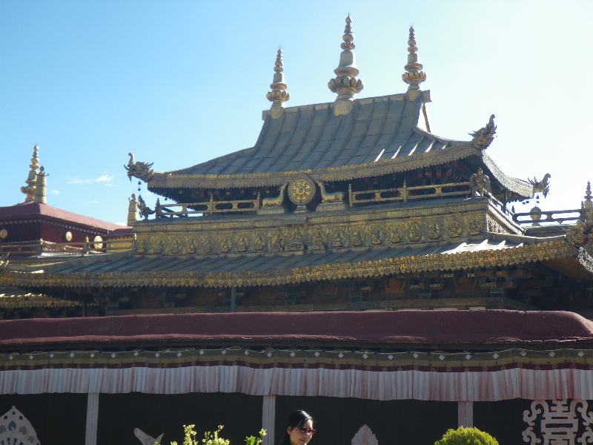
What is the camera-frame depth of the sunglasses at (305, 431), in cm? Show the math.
Edges: (297, 428), (315, 432)
True size across the line of sight: about 11.4 cm
Apparent size = sqrt((315 - 297)^2 + (432 - 428)^2) = 18 px
Focal length: about 1060 px
Depth = focal length * true size / apparent size = 1060 * 11.4 / 18 = 671.3 cm
